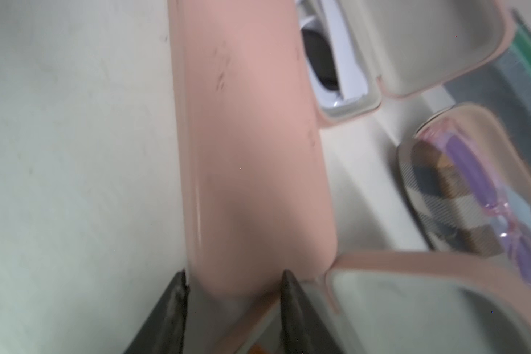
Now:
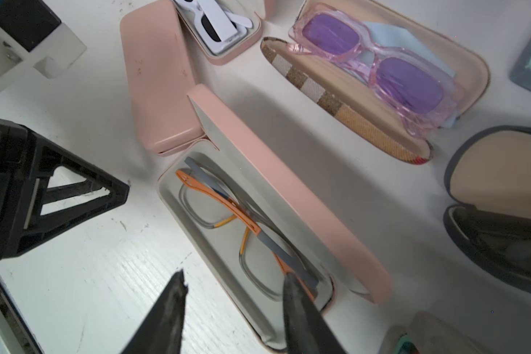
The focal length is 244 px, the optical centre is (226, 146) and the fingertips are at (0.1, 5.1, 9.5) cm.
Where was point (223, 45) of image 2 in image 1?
[338, 102]
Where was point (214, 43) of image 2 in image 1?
[321, 89]
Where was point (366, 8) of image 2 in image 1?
[500, 161]
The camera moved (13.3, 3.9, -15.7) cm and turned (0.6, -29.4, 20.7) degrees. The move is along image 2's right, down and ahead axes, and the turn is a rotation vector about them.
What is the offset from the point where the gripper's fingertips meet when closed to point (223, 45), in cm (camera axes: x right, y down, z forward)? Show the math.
Same point in image 1: (338, 102)
Lens distortion: small
Corrected for the turn = (338, 102) rotated by (-0.6, 29.4, -20.7) degrees = (514, -1)
Shift in x = 514 - 223 = 291 px
Pixels from centre = 514 - 226 = 288 px
Depth = (focal length × move right - pixels from centre × move ahead) / shift = (244 × 13.3 - 288 × (-15.7)) / 291 = (3245.2 - (-4521.6)) / 291 = 7766.8 / 291 = 26.7 cm
Right of the camera ≈ -0.3 cm
Down from the camera ≈ -10.4 cm
Offset = (right, down, depth) - fingertips = (-0.3, -10.4, 26.7) - (0.1, 5.1, 9.5) = (-0.4, -15.5, 17.2) cm
Between the fingers? no
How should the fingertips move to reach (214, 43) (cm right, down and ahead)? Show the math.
Same point in image 1: (321, 89)
Lens distortion: small
Corrected for the turn = (321, 89) rotated by (-0.6, 29.4, -20.7) degrees = (473, -2)
Shift in x = 473 - 214 = 259 px
Pixels from centre = 473 - 226 = 247 px
Depth = (focal length × move right - pixels from centre × move ahead) / shift = (244 × 13.3 - 247 × (-15.7)) / 259 = (3245.2 - (-3877.9)) / 259 = 7123.1 / 259 = 27.5 cm
Right of the camera ≈ -1.3 cm
Down from the camera ≈ -10.8 cm
Offset = (right, down, depth) - fingertips = (-1.3, -10.8, 27.5) - (0.1, 5.1, 9.5) = (-1.4, -15.9, 18.0) cm
Between the fingers? no
